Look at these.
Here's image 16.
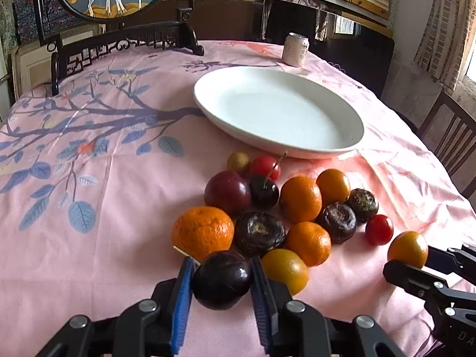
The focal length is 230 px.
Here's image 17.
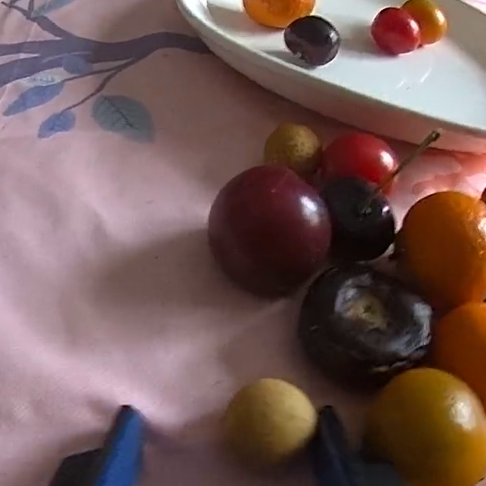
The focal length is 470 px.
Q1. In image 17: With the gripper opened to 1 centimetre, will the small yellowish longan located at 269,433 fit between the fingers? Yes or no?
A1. no

